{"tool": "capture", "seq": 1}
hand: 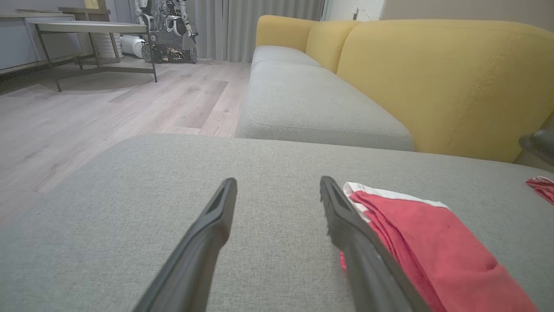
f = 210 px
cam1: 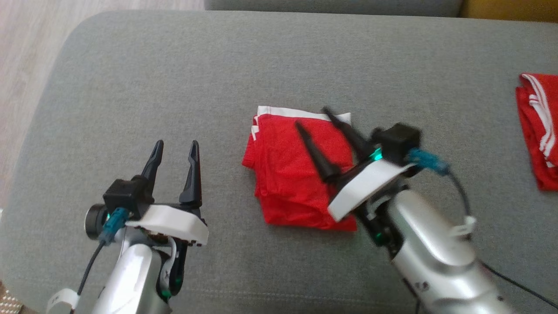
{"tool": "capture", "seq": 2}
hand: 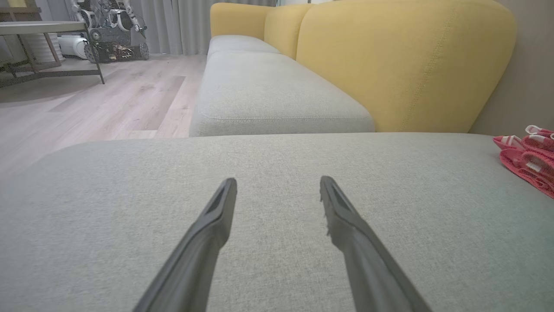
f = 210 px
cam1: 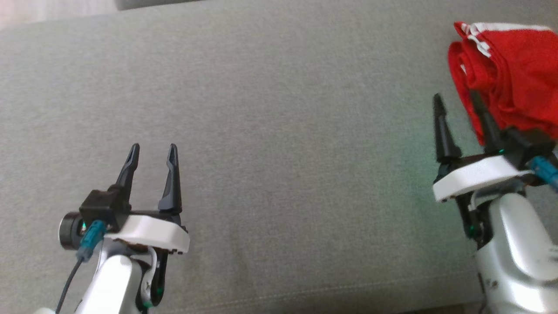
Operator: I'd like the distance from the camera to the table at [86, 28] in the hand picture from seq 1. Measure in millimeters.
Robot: 1425
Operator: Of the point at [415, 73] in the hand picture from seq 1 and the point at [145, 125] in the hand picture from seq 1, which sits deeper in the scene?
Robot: point at [145, 125] in the hand picture from seq 1
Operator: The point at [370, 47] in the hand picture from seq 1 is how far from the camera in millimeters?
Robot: 1084
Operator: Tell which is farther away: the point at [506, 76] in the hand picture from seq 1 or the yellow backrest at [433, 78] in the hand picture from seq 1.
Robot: yellow backrest at [433, 78] in the hand picture from seq 1
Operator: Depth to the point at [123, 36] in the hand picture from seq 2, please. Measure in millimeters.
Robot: 2538
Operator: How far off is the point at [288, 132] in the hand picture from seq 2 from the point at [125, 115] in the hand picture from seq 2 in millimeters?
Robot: 1212
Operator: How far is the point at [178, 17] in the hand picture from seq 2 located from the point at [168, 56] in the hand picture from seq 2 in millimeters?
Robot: 574
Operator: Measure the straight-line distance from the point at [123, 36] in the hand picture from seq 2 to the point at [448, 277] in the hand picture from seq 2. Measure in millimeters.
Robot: 3570
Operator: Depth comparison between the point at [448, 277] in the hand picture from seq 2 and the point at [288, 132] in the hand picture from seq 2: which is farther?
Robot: point at [288, 132] in the hand picture from seq 2
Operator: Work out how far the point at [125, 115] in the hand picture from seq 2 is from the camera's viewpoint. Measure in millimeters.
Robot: 1285
